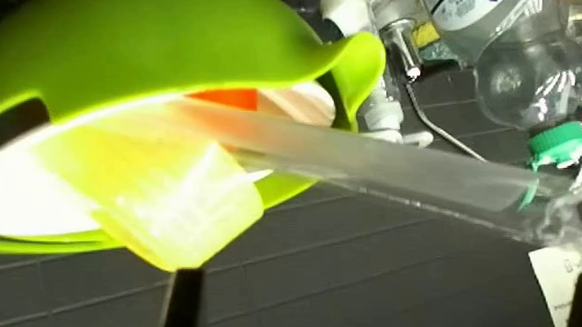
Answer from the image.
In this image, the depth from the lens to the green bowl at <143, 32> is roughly 23.5 cm.
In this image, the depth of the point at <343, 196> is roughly 76.7 cm.
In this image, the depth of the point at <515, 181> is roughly 16.6 cm.
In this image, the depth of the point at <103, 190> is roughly 26.6 cm.
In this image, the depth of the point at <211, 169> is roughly 26.4 cm.
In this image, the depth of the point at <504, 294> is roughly 83.1 cm.
